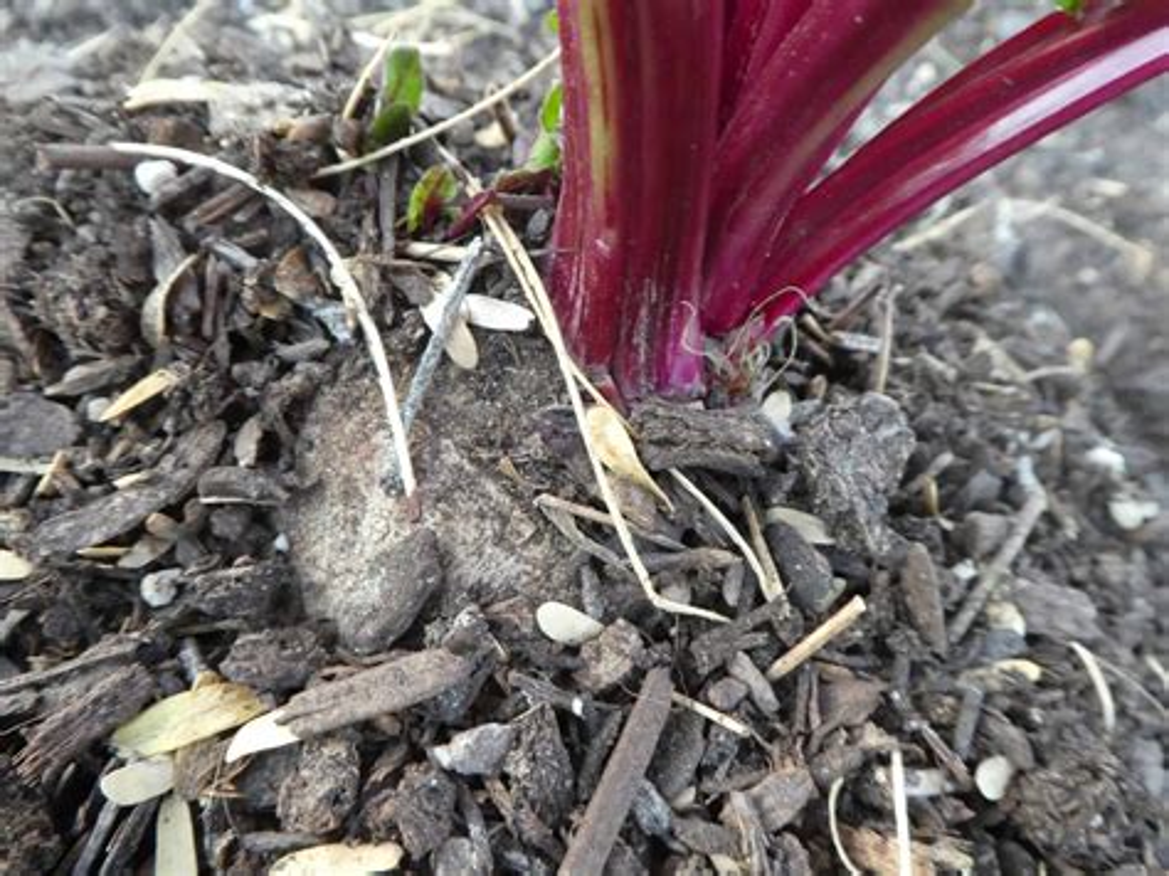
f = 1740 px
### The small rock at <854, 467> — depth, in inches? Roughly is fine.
The small rock at <854, 467> sits about 9 in away.

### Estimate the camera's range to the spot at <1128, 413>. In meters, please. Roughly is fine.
Depth: 0.30 m.

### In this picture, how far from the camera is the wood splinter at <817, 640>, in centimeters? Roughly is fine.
Somewhere near 23 cm.

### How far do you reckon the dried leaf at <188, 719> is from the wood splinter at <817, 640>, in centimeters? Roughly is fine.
I get 8 cm.

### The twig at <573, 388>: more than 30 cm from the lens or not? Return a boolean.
False

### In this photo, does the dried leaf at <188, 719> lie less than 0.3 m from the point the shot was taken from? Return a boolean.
True

